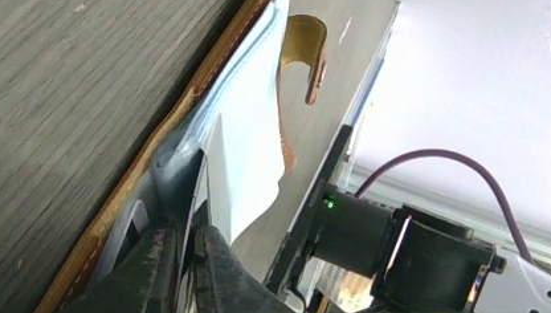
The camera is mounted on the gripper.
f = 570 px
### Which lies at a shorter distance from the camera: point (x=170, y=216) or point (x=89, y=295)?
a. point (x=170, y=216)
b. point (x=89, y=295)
b

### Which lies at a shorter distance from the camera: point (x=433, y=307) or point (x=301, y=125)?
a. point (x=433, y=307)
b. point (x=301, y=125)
b

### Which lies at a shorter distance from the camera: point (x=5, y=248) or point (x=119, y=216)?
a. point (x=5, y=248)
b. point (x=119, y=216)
a

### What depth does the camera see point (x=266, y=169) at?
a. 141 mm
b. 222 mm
b

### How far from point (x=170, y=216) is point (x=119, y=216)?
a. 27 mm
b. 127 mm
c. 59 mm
a

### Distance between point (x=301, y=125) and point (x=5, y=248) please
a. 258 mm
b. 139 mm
a

